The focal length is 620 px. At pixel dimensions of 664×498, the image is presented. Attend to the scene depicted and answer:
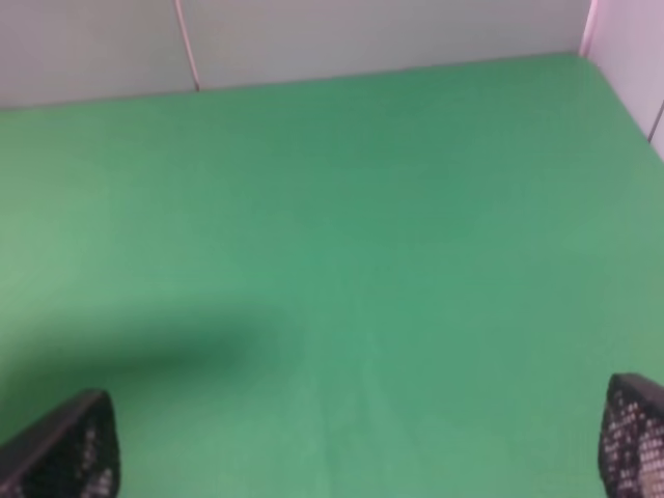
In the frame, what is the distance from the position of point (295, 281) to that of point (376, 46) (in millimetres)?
301

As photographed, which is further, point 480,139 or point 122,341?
point 480,139

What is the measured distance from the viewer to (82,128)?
2.091 ft

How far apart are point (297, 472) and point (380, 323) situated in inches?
4.71

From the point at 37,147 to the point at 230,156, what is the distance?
19.6 cm

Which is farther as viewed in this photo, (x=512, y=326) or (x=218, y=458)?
(x=512, y=326)

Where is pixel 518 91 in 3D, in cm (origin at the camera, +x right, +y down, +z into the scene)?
(18.9, -16.1, 62.8)

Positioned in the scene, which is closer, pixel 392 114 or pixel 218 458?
pixel 218 458

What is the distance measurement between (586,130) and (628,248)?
151mm

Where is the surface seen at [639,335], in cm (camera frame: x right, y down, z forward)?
(20.6, 5.4, 41.8)

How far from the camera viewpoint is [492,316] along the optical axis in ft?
1.432

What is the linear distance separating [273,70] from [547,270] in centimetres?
35.8

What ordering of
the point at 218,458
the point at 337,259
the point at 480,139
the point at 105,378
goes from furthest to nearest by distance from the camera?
the point at 480,139
the point at 337,259
the point at 105,378
the point at 218,458

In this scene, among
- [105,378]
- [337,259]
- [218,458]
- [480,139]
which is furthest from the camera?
[480,139]

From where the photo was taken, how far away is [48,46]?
62.6 cm

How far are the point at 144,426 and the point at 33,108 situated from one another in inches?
16.86

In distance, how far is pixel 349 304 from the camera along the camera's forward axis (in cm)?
45.3

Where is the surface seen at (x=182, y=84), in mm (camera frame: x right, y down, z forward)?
(-155, -179, 666)

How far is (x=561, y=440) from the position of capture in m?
0.371

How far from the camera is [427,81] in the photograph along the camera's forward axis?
2.143 feet

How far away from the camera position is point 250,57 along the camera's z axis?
64.7cm

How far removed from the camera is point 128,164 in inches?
23.21

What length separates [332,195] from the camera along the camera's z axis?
1.766 ft
